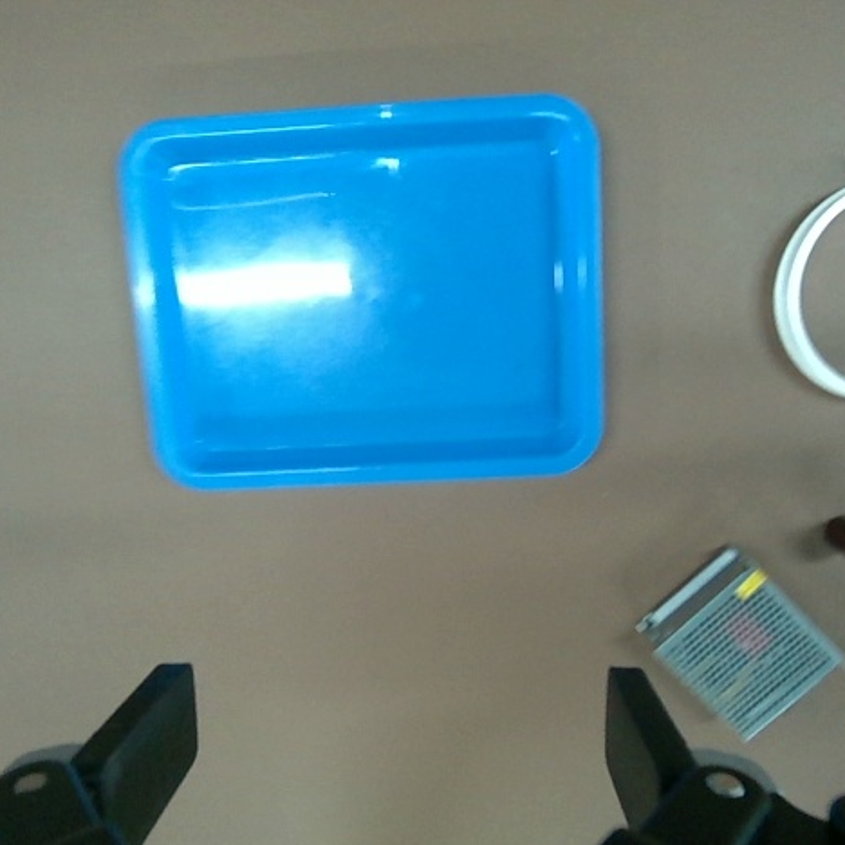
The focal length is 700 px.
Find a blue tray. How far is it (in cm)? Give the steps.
Location: (363, 284)
Opposite edges: (134, 302), (597, 282)
Size in pixels = √((597 - 134)² + (302 - 282)²) = 463 px
True size ≈ 33.4 cm
Depth = focal length × true size / size in pixels = 700 × 33.4 / 463 = 50.5 cm
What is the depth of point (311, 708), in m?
0.59
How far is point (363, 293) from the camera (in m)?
0.52
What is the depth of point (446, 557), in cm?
56.3
